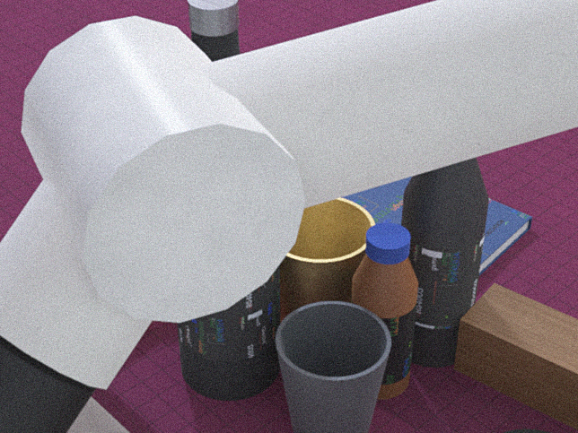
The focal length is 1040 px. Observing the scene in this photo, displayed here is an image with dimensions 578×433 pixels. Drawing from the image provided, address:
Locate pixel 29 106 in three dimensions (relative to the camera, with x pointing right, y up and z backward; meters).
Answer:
(-0.087, 0.037, -0.351)

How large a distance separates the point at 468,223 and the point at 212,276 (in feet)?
1.359

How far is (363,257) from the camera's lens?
759mm

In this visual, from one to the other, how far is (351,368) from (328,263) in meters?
0.078

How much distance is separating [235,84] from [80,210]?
0.064 m

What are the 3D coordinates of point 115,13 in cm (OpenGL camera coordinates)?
(-21.6, 25.2, -129.7)

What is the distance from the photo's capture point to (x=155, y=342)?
81.9 cm

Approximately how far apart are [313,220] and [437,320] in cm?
12.6

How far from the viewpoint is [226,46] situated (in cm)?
62.5

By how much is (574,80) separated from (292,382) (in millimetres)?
389

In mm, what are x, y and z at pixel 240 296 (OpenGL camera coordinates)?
(-16, -26, -341)

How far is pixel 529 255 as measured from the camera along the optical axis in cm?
90.5

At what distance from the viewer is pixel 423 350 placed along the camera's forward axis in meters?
0.786

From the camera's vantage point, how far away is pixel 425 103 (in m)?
0.331

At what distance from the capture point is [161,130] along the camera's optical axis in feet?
0.973

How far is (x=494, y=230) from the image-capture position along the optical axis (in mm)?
912

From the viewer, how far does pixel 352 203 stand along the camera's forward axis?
800 millimetres
